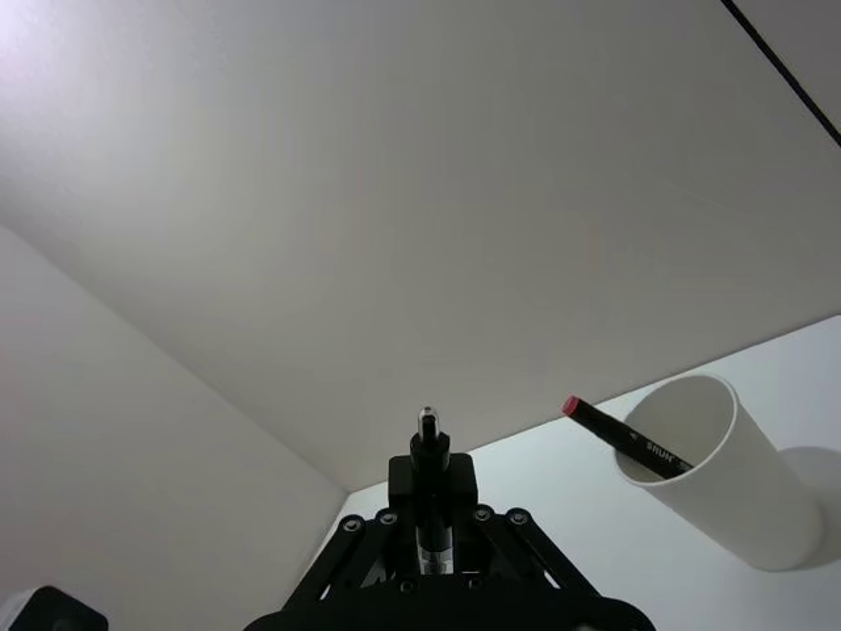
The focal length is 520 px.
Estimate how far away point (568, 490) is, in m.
0.55
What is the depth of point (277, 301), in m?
0.73
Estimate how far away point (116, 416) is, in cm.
86.1
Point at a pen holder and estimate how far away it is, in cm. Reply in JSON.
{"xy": [716, 473], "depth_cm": 29.2}
